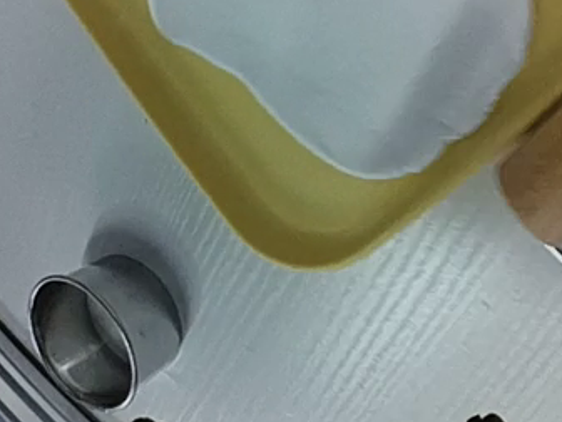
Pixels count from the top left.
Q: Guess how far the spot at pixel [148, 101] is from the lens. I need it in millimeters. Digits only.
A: 206
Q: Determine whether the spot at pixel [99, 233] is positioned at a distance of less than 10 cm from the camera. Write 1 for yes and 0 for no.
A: 0
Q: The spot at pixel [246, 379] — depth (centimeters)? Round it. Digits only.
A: 23
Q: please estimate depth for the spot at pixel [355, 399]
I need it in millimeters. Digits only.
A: 211
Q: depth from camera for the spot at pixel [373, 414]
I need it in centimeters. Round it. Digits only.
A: 21
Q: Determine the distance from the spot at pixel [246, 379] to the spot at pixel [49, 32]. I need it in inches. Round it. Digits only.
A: 7
